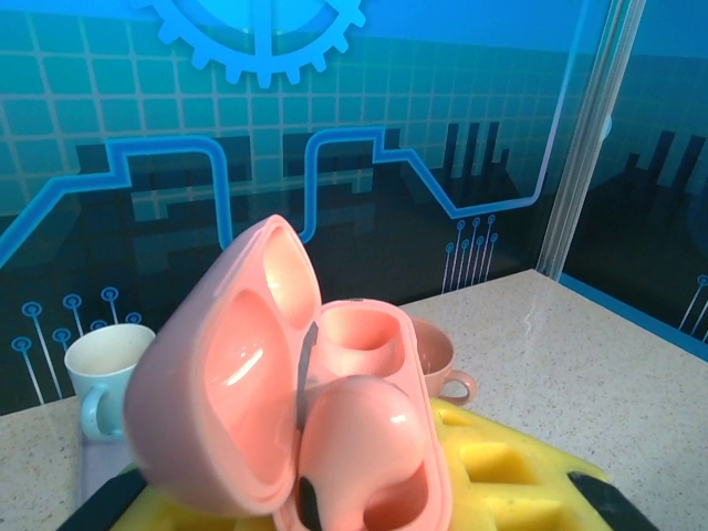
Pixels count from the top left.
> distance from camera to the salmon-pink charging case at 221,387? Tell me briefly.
Estimated at 5.3 cm.
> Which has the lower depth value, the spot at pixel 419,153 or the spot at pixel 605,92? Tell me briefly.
Closer: the spot at pixel 419,153
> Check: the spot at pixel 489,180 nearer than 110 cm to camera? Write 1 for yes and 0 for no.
1
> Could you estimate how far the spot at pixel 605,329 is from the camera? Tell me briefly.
Roughly 70.4 cm.
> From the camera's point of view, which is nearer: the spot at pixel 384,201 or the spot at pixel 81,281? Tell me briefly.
Pretty sure it's the spot at pixel 81,281.
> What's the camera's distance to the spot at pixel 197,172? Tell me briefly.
Estimated at 48.4 cm.
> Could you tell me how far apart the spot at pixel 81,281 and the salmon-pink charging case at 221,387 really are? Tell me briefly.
It comes to 50.1 cm.
